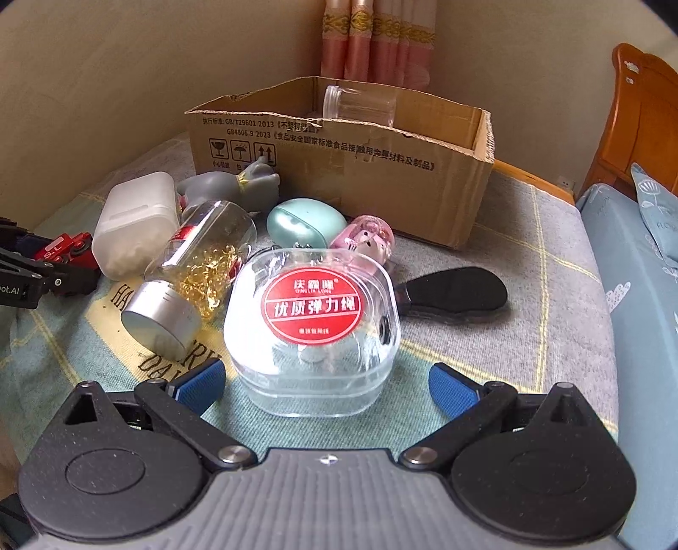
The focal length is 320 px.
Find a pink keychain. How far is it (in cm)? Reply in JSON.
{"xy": [368, 235], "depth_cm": 19.2}
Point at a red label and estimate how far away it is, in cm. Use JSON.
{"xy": [312, 306], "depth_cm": 13.3}
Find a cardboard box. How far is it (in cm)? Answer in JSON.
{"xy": [422, 174], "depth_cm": 19.1}
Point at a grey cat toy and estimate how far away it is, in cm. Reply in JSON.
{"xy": [253, 190], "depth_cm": 21.6}
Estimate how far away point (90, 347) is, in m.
0.151
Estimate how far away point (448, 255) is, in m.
0.222
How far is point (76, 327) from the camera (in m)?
0.160
